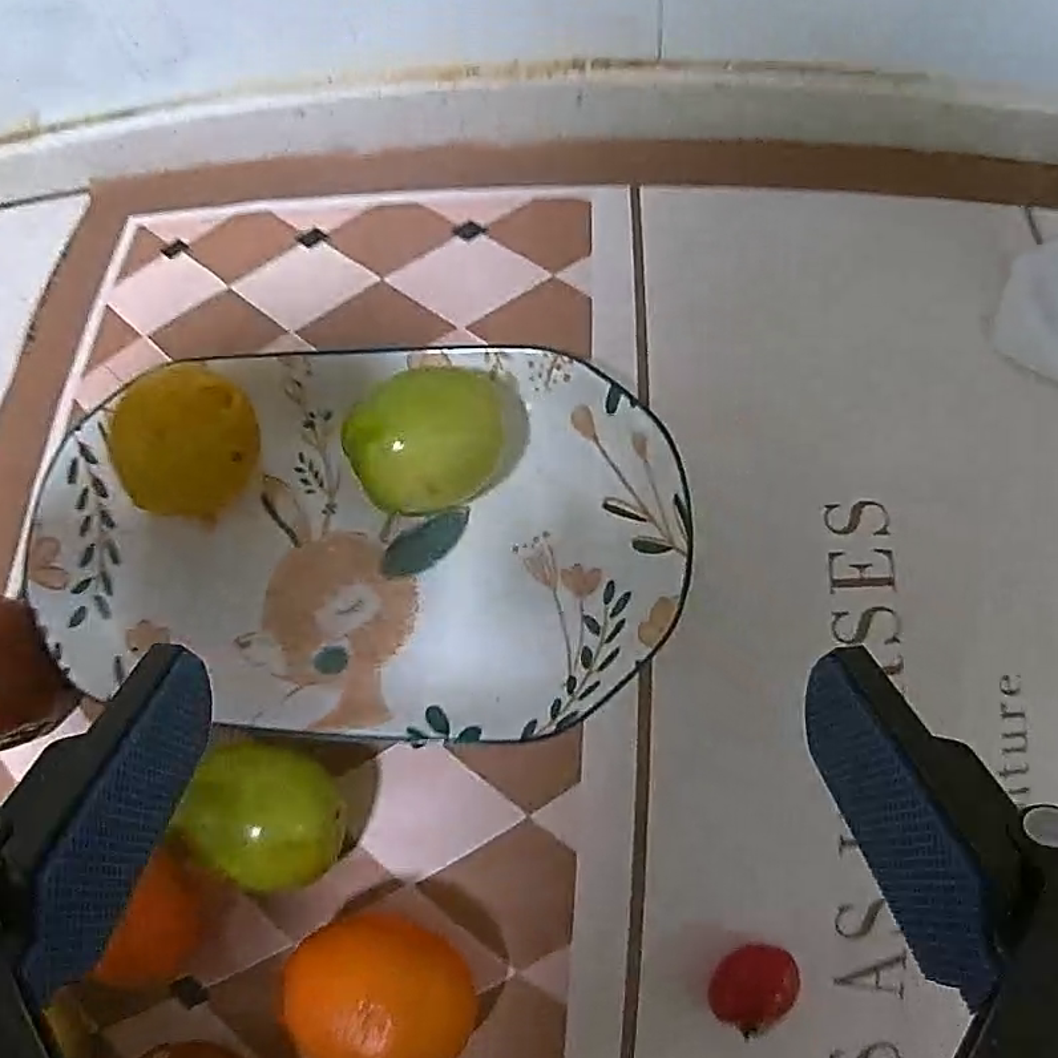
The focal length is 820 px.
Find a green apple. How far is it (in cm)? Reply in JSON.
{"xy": [425, 435], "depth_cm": 28.1}
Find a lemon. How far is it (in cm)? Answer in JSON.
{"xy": [181, 423], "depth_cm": 28.6}
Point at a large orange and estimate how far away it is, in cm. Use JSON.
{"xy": [380, 1005], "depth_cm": 20.3}
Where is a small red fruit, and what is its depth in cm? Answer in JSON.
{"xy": [758, 981], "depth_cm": 21.3}
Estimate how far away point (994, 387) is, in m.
0.327
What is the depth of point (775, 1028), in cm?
22.0
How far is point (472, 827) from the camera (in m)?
0.268
